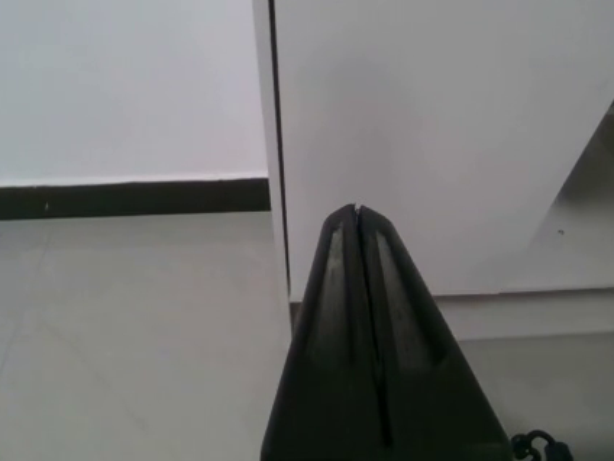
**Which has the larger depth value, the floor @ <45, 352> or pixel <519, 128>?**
floor @ <45, 352>

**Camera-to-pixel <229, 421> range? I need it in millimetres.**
565

